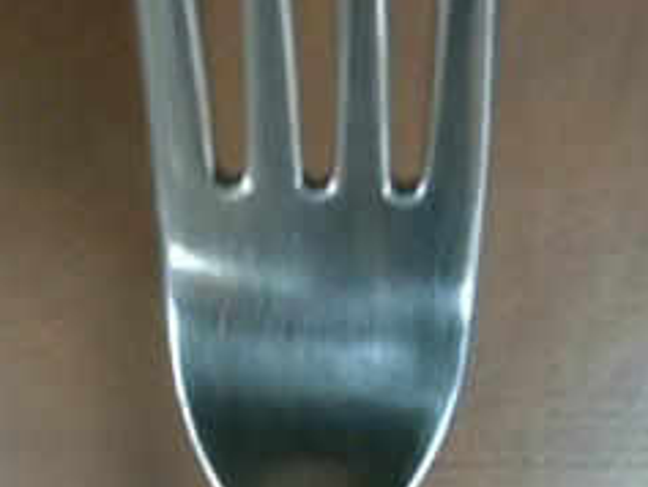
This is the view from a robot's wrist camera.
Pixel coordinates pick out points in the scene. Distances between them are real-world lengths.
<question>Give an estimate of the distance between pixel (343,392) and pixel (496,316).</question>
<answer>roughly 4.9 cm</answer>
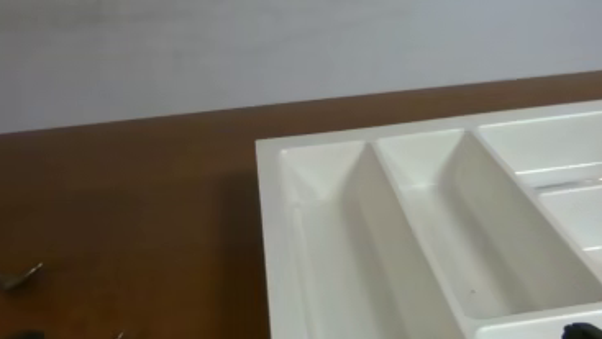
<question>Give an estimate of the distance between pixel (100,221) and pixel (594,225).</question>
<answer>roughly 37.7 cm</answer>
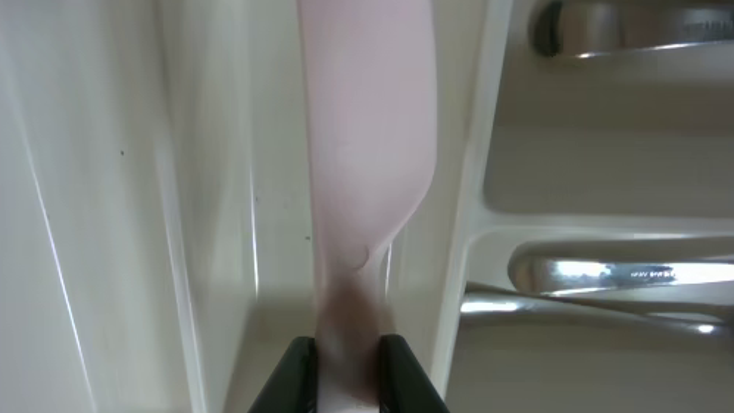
<question>Give an estimate of the distance between pixel (587,399) and pixel (589,300).</question>
<answer>roughly 4.1 cm</answer>
